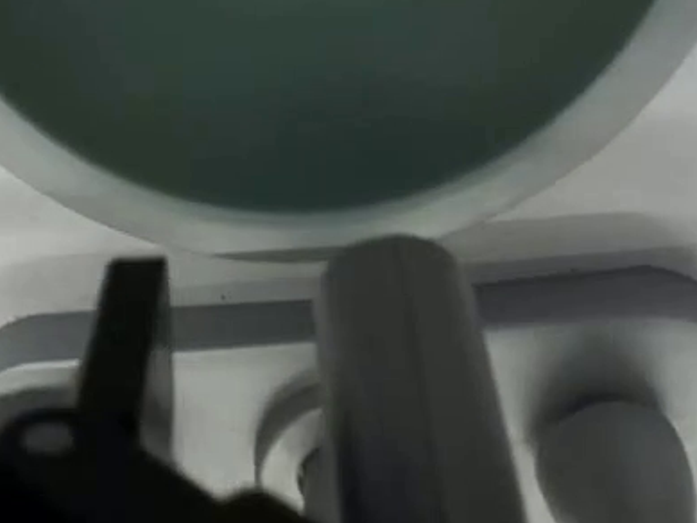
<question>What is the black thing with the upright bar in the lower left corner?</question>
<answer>It looks like part of the gripper that the camera is mounted on.</answer>
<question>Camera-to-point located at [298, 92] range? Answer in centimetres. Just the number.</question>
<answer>24.7</answer>
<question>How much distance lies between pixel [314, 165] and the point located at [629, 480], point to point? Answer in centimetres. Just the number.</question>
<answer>8.2</answer>
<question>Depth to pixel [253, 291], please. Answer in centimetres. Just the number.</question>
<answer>26.5</answer>
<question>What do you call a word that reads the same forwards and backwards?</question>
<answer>It's called a palindrome.</answer>
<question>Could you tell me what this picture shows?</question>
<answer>It's a dim close-up of a big round shape with a dark green middle and a pale rim, with a thick grey rounded post, a black part and other grey rounded shapes below it against a pale background.</answer>
